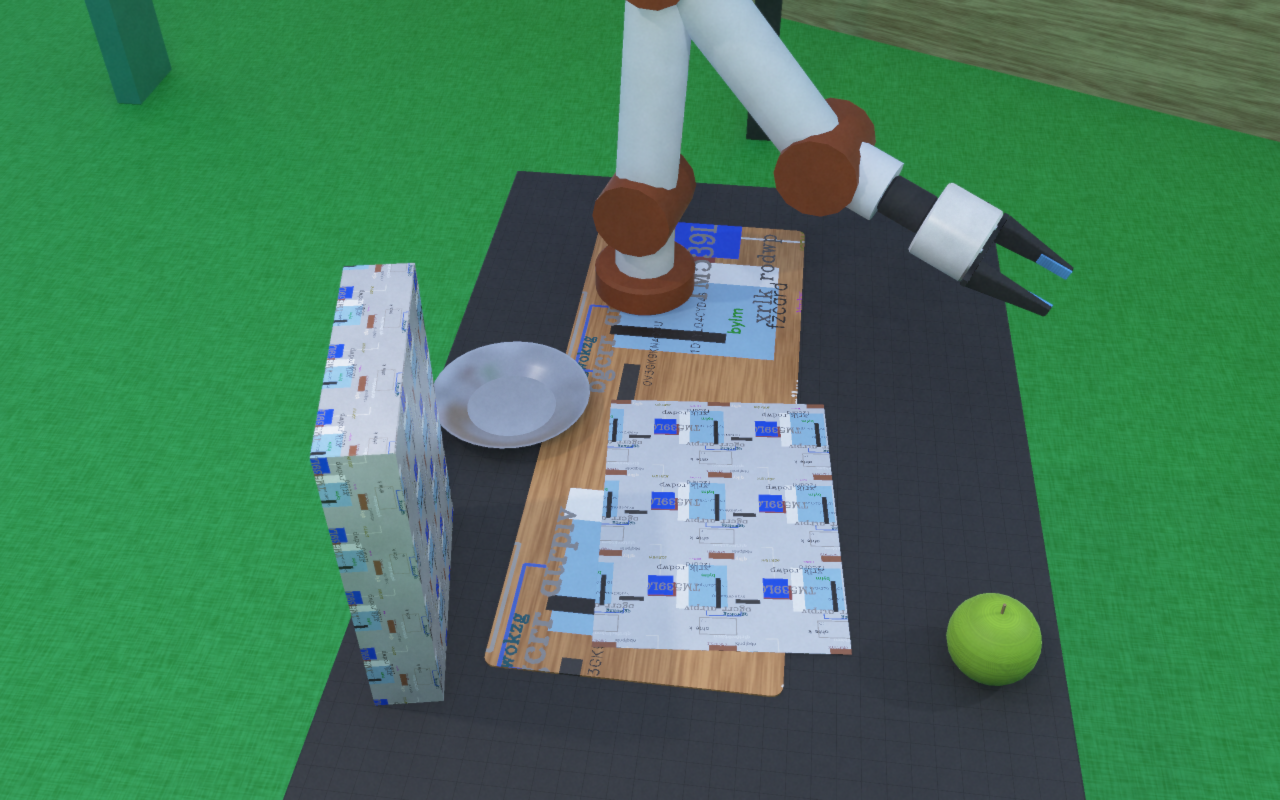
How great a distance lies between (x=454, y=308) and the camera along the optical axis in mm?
2821

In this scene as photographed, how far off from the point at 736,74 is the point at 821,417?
0.336 m

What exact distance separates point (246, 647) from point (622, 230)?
126.3 centimetres

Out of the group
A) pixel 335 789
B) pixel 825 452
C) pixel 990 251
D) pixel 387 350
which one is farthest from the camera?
pixel 990 251

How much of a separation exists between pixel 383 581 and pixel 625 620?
0.236m

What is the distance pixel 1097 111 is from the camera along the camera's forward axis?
3.501 meters

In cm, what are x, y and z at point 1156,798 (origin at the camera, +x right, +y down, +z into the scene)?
(81.5, 62.8, 189.8)

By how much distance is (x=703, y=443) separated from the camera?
114.8cm

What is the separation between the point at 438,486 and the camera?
0.981m

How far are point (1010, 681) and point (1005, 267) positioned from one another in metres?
2.173

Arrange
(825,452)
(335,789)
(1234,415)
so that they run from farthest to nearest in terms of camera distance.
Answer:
(1234,415)
(825,452)
(335,789)

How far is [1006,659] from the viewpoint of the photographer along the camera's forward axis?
90.9 cm

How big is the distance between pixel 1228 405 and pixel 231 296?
2.260m

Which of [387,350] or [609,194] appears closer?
[387,350]

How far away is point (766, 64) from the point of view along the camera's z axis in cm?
110.8

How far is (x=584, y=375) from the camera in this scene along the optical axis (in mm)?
1189

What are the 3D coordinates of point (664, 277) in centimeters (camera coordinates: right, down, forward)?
(2.6, -13.1, 128.5)

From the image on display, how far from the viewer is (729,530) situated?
1067 mm

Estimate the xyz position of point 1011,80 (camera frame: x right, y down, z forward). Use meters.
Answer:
(1.124, -0.967, 3.641)

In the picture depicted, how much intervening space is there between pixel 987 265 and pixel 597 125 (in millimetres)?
2437

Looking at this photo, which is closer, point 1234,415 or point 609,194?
point 609,194

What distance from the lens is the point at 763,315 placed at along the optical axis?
4.243ft

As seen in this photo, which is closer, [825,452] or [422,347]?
[422,347]
